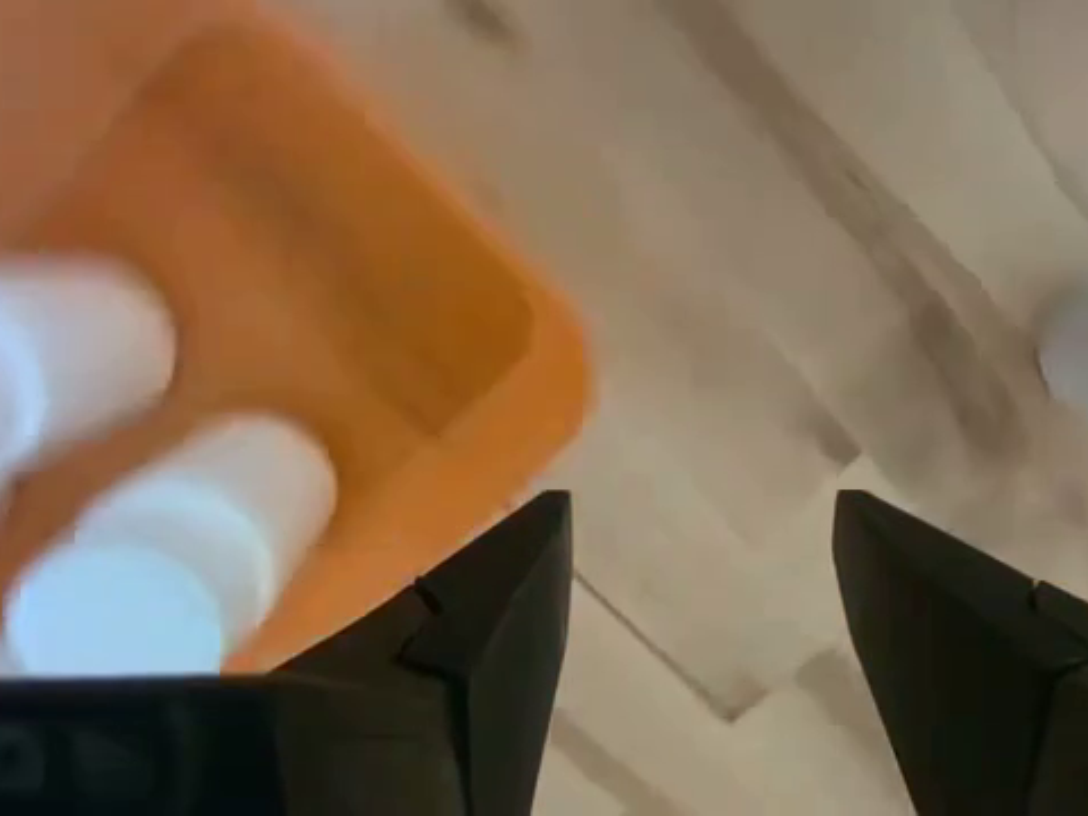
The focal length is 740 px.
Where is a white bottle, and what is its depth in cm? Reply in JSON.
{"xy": [153, 590], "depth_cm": 12.8}
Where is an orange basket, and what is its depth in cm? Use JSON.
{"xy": [153, 137], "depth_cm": 17.5}
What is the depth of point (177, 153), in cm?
17.6
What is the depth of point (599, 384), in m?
0.202
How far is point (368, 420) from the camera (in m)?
0.197
